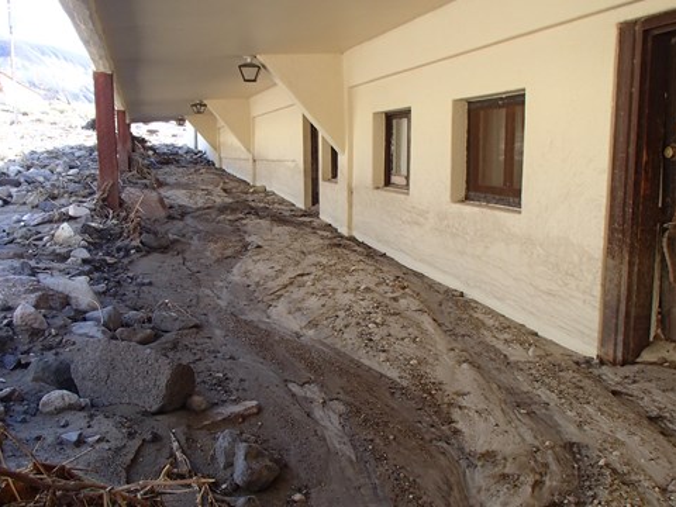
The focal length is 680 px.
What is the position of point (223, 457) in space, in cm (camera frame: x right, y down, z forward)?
(-48, 86, 289)

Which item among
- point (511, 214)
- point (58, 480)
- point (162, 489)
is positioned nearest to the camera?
point (58, 480)

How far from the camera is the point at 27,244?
6947 mm

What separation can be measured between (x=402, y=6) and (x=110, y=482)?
192 inches

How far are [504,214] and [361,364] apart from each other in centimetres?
174

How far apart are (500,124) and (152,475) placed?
3.99 meters

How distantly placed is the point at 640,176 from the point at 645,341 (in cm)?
98

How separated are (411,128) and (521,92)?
73.2 inches

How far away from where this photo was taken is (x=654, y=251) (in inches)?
153

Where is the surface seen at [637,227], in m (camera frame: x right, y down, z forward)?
(1.69, -0.15, 3.81)

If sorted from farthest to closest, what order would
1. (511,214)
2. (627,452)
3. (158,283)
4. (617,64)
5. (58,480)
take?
(158,283) → (511,214) → (617,64) → (627,452) → (58,480)

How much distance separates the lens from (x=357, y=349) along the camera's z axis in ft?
14.9

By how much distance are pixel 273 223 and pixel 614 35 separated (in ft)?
21.4

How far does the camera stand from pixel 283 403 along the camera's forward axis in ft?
11.6

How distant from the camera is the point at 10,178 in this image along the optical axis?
1213cm

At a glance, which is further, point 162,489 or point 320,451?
point 320,451

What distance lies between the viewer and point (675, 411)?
3387mm

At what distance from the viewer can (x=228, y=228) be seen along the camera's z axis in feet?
30.5

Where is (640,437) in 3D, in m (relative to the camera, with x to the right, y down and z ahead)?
(1.42, 0.86, 3.18)

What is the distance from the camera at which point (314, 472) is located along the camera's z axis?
9.74 feet

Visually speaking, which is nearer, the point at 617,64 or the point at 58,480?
the point at 58,480

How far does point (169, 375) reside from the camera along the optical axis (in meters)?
3.28

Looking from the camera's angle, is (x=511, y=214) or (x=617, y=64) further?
(x=511, y=214)
